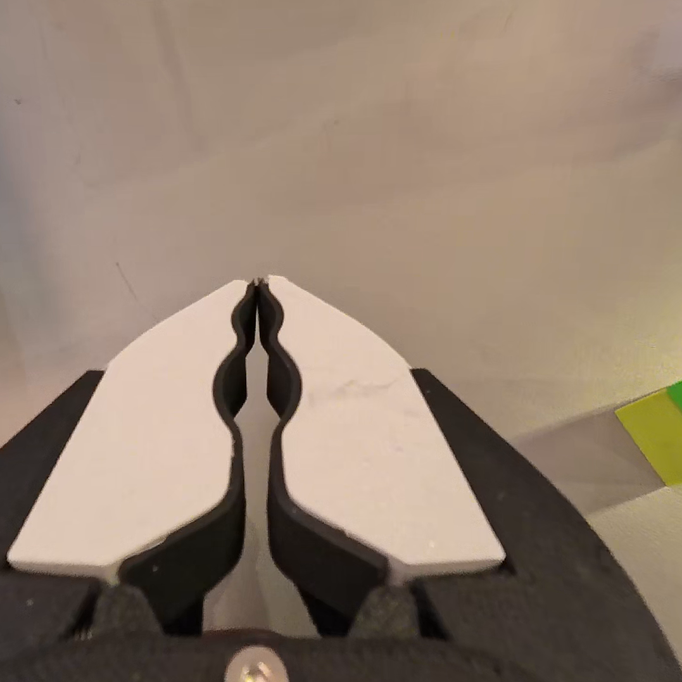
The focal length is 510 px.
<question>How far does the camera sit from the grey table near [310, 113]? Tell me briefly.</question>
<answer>The grey table near [310, 113] is at a depth of 22.1 centimeters.</answer>
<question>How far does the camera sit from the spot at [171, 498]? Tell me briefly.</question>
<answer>The spot at [171, 498] is at a depth of 6.8 centimeters.</answer>
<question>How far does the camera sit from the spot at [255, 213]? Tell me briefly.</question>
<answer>The spot at [255, 213] is at a depth of 19.7 centimeters.</answer>
